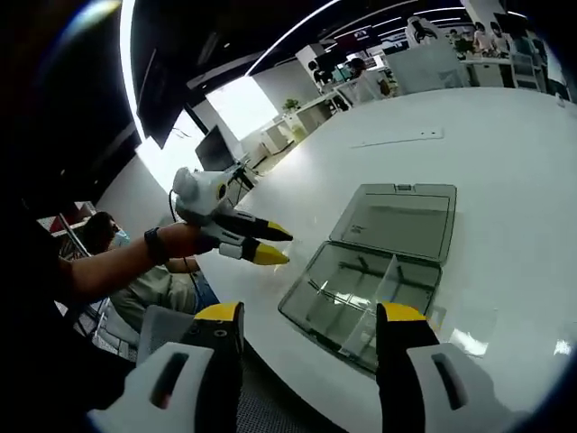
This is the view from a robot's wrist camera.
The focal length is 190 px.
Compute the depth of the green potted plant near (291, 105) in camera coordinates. It's 396.9 cm away.
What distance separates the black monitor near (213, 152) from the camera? The camera is 87.9 cm from the black monitor near (213, 152).
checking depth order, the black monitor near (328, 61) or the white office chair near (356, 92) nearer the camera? The white office chair.
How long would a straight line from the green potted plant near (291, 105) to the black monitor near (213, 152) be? Roughly 391.5 cm.
